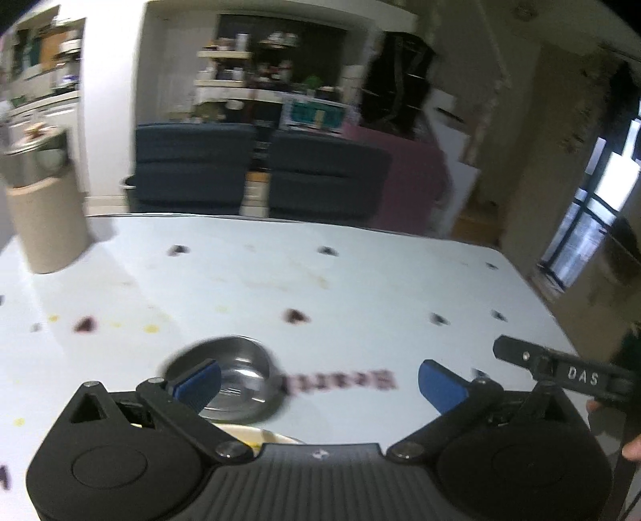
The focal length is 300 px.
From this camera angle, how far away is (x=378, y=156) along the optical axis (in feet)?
2.730

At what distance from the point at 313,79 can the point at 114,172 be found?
1.499 meters

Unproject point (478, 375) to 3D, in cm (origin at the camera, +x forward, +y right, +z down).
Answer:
(37.7, 22.9, 11.8)

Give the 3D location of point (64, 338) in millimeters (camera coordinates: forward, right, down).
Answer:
(266, -316, 55)

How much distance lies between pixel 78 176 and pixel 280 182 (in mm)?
584

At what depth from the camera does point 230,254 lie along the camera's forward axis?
0.452 m

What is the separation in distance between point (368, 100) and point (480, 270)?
1474mm

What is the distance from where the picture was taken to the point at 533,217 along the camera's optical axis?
6.977ft

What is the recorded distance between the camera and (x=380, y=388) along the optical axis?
0.335 m

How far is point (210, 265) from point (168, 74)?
2.096 metres

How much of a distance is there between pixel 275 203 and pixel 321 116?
1.135 meters

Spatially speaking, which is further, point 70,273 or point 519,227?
point 519,227

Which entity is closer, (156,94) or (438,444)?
(438,444)

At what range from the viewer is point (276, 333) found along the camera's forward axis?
362 millimetres

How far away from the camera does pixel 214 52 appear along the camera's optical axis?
4.198ft

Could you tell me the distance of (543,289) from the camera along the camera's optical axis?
2.111 m

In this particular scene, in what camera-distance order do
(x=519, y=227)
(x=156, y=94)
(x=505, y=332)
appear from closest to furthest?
(x=505, y=332)
(x=156, y=94)
(x=519, y=227)

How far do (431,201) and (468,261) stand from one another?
1.524m

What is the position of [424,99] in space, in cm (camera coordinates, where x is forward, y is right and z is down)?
(154.8, 67.6, -124.5)

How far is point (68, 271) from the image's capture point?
1.109 ft

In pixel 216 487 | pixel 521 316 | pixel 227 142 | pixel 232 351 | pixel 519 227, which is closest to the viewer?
pixel 216 487

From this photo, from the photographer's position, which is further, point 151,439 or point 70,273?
point 70,273

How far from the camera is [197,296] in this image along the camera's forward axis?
0.374 meters
